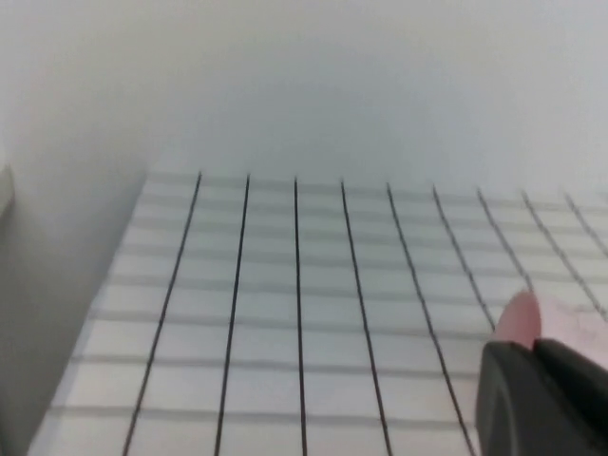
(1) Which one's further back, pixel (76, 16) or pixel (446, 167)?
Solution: It would be pixel (446, 167).
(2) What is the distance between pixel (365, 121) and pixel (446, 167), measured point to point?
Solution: The distance is about 0.100 meters.
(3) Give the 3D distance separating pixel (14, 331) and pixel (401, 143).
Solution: The distance is about 0.478 meters.
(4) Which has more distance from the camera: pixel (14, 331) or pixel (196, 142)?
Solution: That would be pixel (14, 331).
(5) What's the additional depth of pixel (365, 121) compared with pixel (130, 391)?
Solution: Depth difference is 0.186 meters.
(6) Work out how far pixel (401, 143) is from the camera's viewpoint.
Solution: Estimated at 0.576 meters.
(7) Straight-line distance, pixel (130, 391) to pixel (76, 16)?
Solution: roughly 0.334 meters
